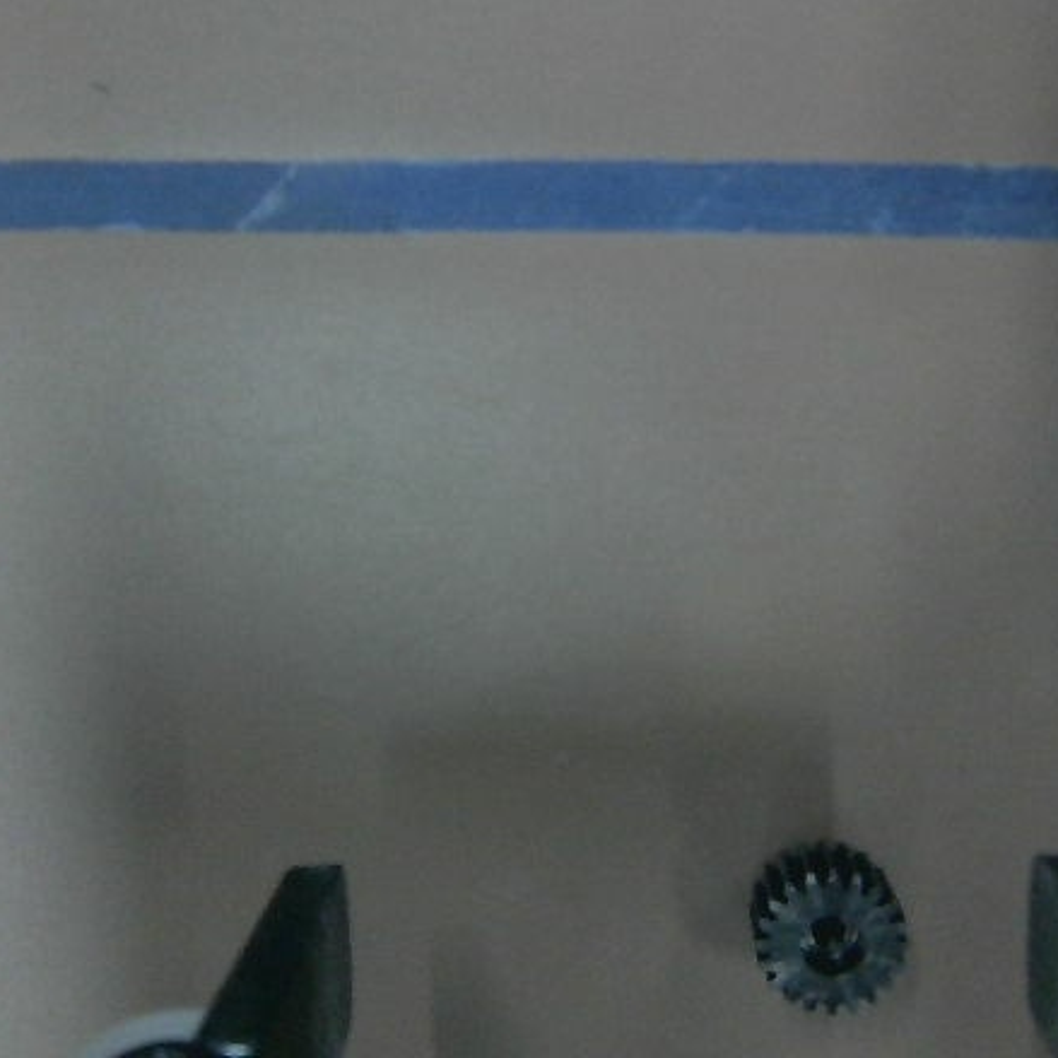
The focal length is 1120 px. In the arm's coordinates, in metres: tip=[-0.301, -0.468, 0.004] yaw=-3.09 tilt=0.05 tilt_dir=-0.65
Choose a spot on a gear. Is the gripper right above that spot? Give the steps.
Gear: pixel (825, 914)
Spot straight below the gripper: (679, 856)
Offset right in the image ≈ 0.021 m
Offset up in the image ≈ -0.006 m
Image right, in the arm's axes = (cos(yaw), sin(yaw)) = (cos(-3.09), sin(-3.09)) = (-0.999, -0.052)
Image up, in the arm's axes = (-sin(yaw), cos(yaw)) = (0.052, -0.999)
Move = offset right × image right + offset up × image up = 0.021 × (-0.999, -0.052) + (-0.006) × (0.052, -0.999) = (-0.021, 0.005) m
Goal = tip + move = (-0.301, -0.468) + (-0.021, 0.005) = (-0.322, -0.463) m
Distance to move = √((-0.021)² + 0.005²) = 0.022 m
Lined up (within 0.02 m)? 0.022 ≥ 0.02, so no
